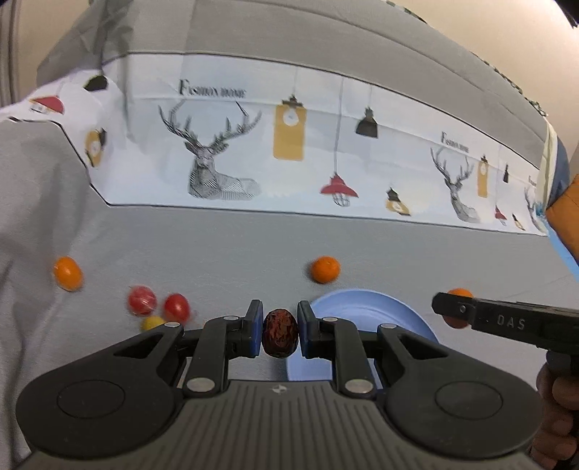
> Pulled directly away from the camera, would the orange fruit at (324, 270) lead the way ahead of the dark brown wrinkled date at (280, 325)?
1) no
2) yes
2
> If the orange fruit at (324, 270) were put where the dark brown wrinkled date at (280, 325) is and the dark brown wrinkled date at (280, 325) where the orange fruit at (324, 270) is, would the dark brown wrinkled date at (280, 325) be moving away from the camera?
1) yes
2) no
1
